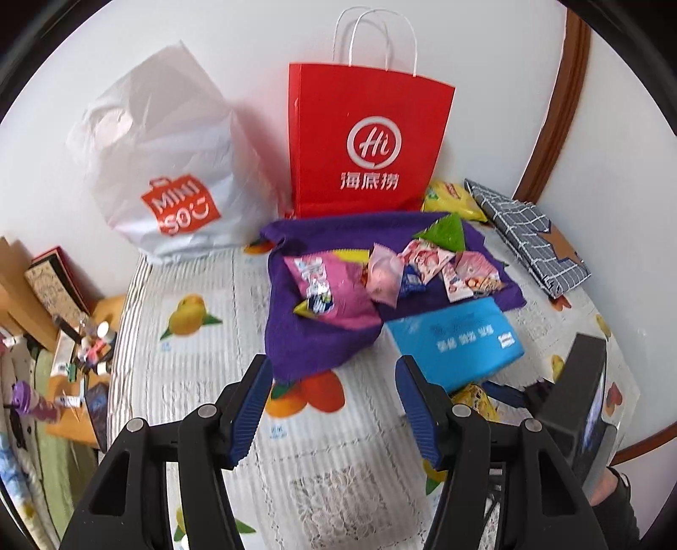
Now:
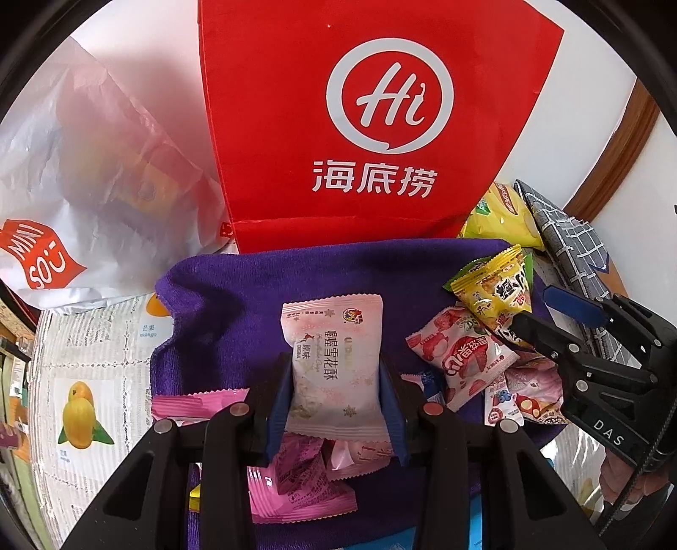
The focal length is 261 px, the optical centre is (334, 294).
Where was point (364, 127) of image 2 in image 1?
[363, 157]
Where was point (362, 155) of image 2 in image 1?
[363, 170]
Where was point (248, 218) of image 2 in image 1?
[308, 202]
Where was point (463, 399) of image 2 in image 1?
[429, 277]
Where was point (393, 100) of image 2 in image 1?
[374, 144]
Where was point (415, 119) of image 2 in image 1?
[384, 151]
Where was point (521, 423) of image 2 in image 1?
[471, 293]
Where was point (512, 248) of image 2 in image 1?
[443, 206]
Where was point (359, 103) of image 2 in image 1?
[360, 146]
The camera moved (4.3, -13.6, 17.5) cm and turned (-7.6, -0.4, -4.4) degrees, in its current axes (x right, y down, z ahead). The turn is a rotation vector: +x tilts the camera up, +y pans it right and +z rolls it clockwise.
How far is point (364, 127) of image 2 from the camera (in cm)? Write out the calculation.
In image 1: (363, 157)
Lens distortion: too large to triangulate
Estimated depth ~ 13.9 cm
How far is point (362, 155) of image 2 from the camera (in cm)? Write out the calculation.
In image 1: (363, 170)
Lens distortion: too large to triangulate
Estimated depth ~ 15.8 cm
